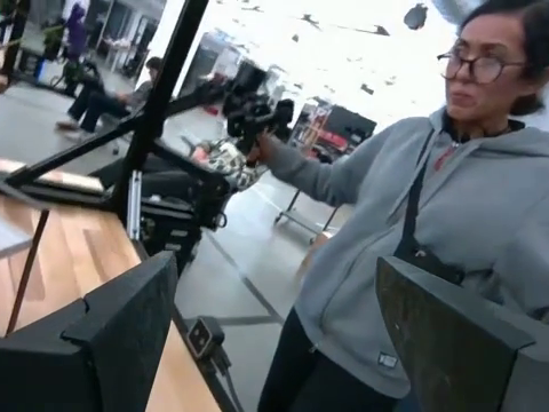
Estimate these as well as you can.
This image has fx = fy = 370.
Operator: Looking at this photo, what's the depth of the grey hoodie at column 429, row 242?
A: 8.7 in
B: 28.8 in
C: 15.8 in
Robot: B: 28.8 in
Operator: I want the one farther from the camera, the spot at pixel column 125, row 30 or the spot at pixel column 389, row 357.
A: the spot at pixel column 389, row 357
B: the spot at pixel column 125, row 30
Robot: B: the spot at pixel column 125, row 30
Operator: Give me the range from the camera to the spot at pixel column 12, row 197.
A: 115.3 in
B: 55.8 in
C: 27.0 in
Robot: C: 27.0 in
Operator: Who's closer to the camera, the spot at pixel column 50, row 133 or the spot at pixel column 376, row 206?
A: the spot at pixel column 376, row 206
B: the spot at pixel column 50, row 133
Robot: A: the spot at pixel column 376, row 206
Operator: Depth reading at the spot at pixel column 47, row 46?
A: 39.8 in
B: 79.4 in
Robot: B: 79.4 in
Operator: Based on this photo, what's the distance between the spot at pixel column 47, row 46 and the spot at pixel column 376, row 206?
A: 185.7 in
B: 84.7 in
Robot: B: 84.7 in
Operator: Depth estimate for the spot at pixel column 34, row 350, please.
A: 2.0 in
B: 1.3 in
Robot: A: 2.0 in
